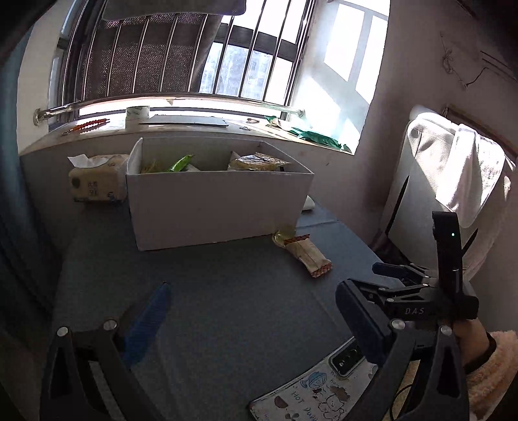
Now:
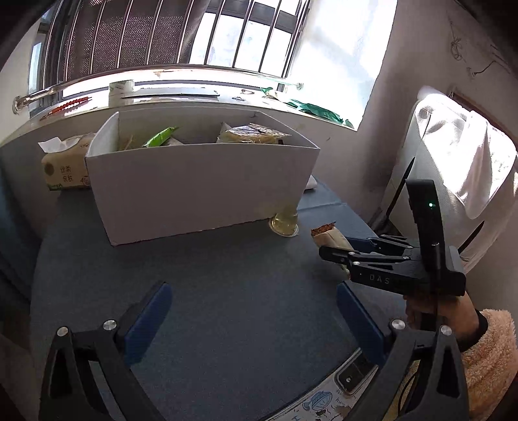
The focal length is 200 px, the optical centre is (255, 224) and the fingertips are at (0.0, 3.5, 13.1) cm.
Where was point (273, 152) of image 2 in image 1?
[275, 178]
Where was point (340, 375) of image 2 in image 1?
[333, 359]
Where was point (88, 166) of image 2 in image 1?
[128, 184]
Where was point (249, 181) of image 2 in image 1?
[255, 202]
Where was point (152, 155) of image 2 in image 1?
[177, 179]
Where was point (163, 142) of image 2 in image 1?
[182, 168]
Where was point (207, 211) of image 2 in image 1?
[221, 226]
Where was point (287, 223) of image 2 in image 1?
[288, 238]
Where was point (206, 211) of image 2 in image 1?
[220, 226]
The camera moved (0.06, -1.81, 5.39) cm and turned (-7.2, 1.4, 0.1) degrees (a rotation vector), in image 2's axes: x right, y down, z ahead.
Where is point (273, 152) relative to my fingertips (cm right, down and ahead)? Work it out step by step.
Match in image 1: (275, 178)
Lens distortion: small
Without the rotation = (275, 178) rotated by (7.2, -1.4, -0.1) degrees = (271, 151)
Disparity in x = 271 − 273 = -2 px, too small to triangulate
Depth ≈ 22.1 cm
Right of the camera ≈ 2.1 cm
Down from the camera ≈ -8.4 cm
Offset = (right, down, depth) − fingertips = (2.1, -8.4, 22.1) − (0.0, 3.5, 13.1) = (2.1, -11.9, 9.0) cm
Is that point where the fingertips would close? no
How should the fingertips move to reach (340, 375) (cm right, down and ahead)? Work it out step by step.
Match in image 1: (333, 359)
Lens distortion: too large to triangulate
Depth ≈ 14.2 cm
Right of the camera ≈ 8.4 cm
Down from the camera ≈ 14.9 cm
Offset = (right, down, depth) − fingertips = (8.4, 14.9, 14.2) − (0.0, 3.5, 13.1) = (8.4, 11.4, 1.1) cm
Is that point where the fingertips would close? no
